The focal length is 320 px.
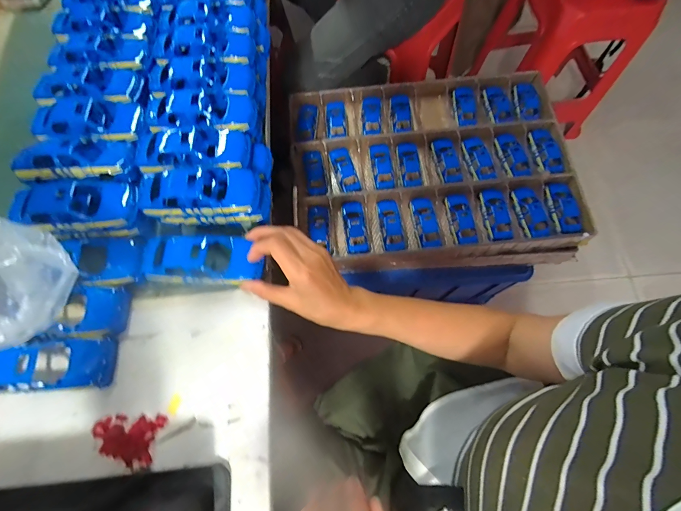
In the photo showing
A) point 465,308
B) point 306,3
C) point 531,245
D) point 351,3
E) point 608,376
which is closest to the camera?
point 608,376

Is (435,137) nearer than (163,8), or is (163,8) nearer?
(163,8)

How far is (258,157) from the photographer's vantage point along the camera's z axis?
0.40 metres

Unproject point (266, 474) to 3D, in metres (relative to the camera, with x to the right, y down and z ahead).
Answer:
(-0.071, 0.211, 0.309)

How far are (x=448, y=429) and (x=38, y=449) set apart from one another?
446 mm

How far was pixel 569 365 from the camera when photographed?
0.28 metres

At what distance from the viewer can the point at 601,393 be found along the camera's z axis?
0.720ft

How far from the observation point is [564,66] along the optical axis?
4.824ft

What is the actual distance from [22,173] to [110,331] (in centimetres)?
20.4

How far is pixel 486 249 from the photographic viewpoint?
0.71 meters

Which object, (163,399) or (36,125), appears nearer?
(163,399)

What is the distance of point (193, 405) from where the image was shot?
328 mm

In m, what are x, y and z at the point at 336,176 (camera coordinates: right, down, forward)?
(-0.010, -0.194, 0.793)

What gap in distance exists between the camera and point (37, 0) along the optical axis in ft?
1.71

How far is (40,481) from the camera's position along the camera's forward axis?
30.0cm

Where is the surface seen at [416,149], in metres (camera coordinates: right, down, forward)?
(0.187, -0.260, 0.783)

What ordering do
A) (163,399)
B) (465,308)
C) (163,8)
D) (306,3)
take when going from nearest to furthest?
(163,399)
(465,308)
(163,8)
(306,3)

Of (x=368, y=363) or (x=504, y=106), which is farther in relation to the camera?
(x=504, y=106)

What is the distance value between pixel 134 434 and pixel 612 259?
1652mm

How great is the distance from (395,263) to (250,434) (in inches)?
19.04

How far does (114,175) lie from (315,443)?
1.407 ft

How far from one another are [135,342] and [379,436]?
366 millimetres

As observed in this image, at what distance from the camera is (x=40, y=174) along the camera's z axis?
0.36 meters
